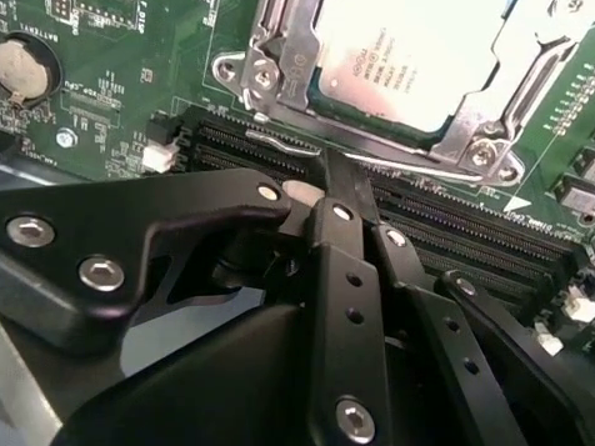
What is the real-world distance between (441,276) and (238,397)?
0.234 ft

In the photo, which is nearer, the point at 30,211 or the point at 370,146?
the point at 30,211

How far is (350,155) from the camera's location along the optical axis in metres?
0.161

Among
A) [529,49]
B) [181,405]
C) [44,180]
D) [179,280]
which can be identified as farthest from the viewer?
[44,180]

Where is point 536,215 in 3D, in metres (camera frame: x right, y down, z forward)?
(0.081, -0.003, 0.165)

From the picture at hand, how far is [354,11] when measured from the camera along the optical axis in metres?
0.130

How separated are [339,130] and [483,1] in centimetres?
5.4

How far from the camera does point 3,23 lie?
0.520ft

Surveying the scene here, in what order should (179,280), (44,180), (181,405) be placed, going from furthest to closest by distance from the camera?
(44,180), (179,280), (181,405)

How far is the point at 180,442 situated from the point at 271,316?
0.031m

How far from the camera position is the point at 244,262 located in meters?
0.112

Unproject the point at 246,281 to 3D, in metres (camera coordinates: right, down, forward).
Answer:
(-0.012, 0.013, 0.115)

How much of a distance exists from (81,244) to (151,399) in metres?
0.026

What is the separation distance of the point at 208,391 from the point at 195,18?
0.116 metres

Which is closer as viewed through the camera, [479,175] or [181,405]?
[181,405]

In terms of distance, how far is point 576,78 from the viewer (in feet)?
0.445

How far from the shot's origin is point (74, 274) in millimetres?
70

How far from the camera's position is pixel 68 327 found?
6.8 cm

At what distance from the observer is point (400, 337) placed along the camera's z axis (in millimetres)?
102

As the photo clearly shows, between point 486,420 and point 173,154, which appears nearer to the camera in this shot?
point 486,420

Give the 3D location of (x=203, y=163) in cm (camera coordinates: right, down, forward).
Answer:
(-3.2, -2.1, 16.9)

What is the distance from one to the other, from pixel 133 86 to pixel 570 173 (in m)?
0.144

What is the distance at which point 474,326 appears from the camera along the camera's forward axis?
113 mm
